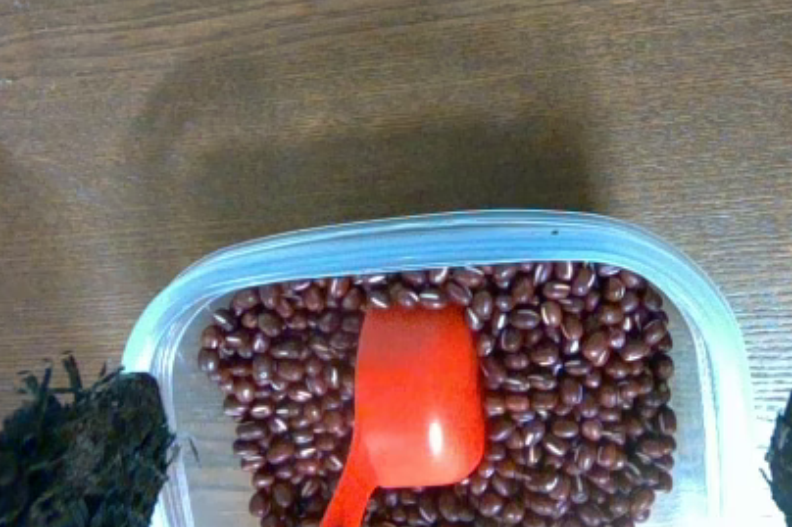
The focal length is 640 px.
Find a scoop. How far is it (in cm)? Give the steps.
Location: (416, 447)
Opposite edges: (356, 413), (484, 440)
Size in the image = sqrt((484 - 356)**2 + (440 - 413)**2) = 131 px
True size ~ 3.7 cm
Distance from the camera = focal length * true size / size in the image = 640 * 3.7 / 131 = 18.1 cm
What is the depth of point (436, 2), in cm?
22.2
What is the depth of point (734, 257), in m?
0.220
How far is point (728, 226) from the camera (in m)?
0.219
